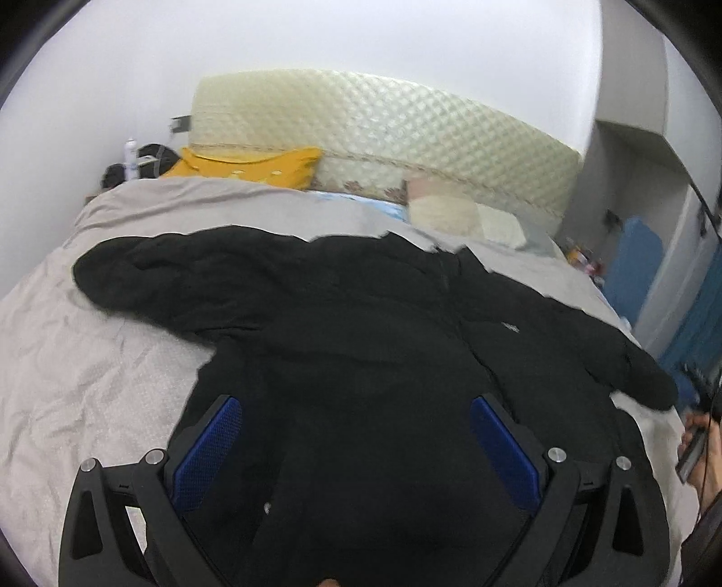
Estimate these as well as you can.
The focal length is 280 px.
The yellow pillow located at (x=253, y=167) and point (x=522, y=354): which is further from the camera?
The yellow pillow located at (x=253, y=167).
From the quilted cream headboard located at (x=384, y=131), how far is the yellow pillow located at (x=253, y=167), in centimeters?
51.4cm.
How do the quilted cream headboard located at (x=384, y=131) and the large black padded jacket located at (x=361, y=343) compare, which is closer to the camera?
The large black padded jacket.
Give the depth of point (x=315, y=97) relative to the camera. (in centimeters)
82.5cm.
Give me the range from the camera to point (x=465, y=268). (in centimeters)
48.6cm.
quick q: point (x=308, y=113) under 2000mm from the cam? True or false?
True.
